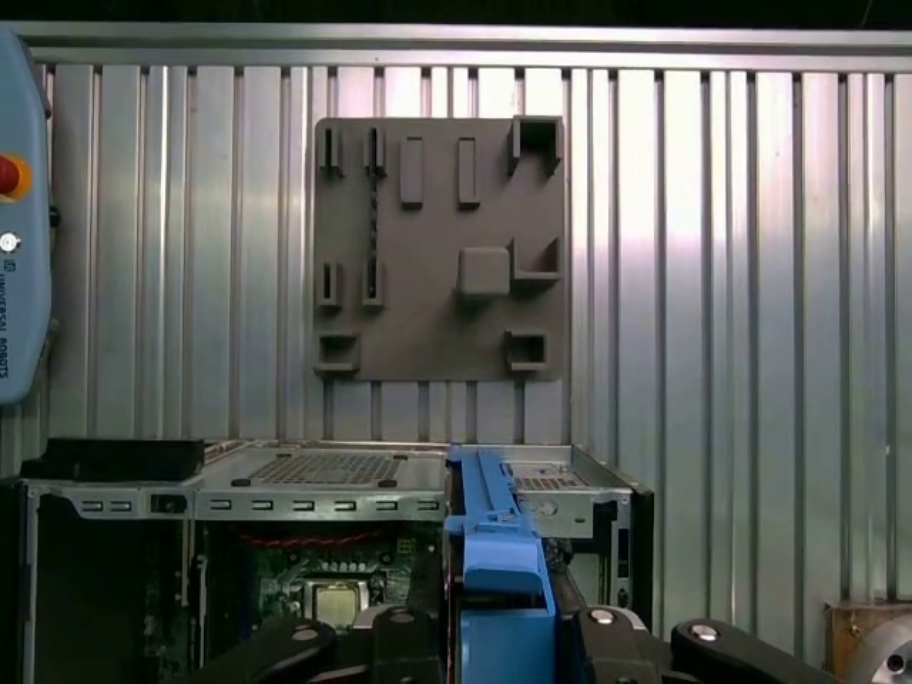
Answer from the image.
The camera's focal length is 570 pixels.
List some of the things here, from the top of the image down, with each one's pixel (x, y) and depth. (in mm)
1. black plastic part: [542, 137]; 453 mm
2. black plastic part: [329, 150]; 449 mm
3. black plastic part: [412, 154]; 456 mm
4. black plastic part: [468, 160]; 457 mm
5. gray plastic fixture board: [441, 250]; 462 mm
6. black plastic part: [543, 272]; 427 mm
7. black plastic part: [483, 274]; 327 mm
8. black plastic part: [374, 281]; 449 mm
9. black plastic part: [329, 299]; 440 mm
10. black plastic part: [525, 351]; 446 mm
11. black plastic part: [339, 354]; 444 mm
12. black plastic part: [101, 460]; 320 mm
13. black plastic part: [641, 550]; 302 mm
14. brown metal block: [848, 624]; 462 mm

